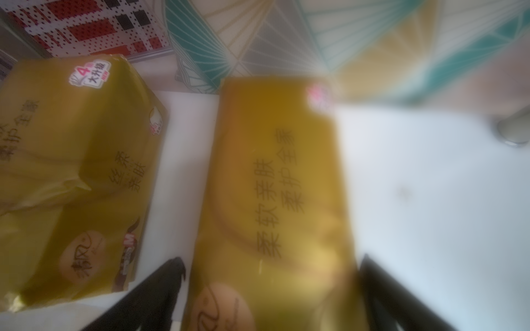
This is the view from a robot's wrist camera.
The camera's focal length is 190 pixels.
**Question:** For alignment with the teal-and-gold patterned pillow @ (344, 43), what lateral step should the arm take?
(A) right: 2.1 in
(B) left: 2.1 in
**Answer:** (A)

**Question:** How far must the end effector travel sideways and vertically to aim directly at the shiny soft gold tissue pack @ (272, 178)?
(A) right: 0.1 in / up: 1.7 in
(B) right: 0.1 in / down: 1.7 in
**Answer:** (A)

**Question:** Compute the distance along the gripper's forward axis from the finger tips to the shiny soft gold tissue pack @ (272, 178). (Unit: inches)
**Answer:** 0.5 in.

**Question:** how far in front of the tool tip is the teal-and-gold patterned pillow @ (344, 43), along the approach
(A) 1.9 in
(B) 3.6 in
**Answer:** (B)

